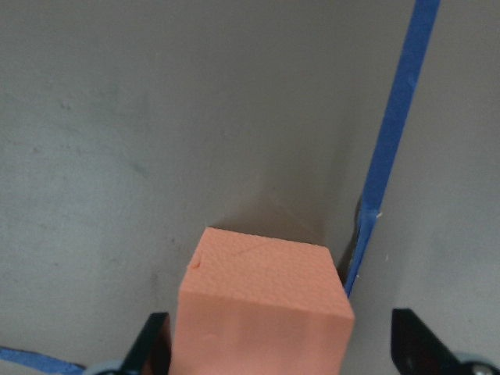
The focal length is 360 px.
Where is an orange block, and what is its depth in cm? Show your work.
Location: (264, 310)
Opposite edges: (179, 299), (353, 322)
Span in pixels = sqrt((353 - 179)^2 + (322 - 299)^2) = 176 px
Actual span: about 5.6 cm
Depth = focal length * actual span / span in pixels = 360 * 5.6 / 176 = 11.5 cm
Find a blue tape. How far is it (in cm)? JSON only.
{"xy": [419, 31], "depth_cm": 14.9}
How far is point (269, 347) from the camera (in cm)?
11.8
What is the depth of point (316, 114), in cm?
15.9
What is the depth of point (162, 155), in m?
0.17
